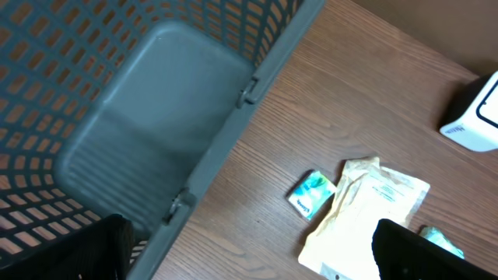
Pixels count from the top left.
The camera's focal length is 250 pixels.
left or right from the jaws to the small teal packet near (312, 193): Right.
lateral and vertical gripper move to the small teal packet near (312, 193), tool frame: Right by 0.106 m, down by 0.197 m.
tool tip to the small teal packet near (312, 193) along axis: 0.276 m.
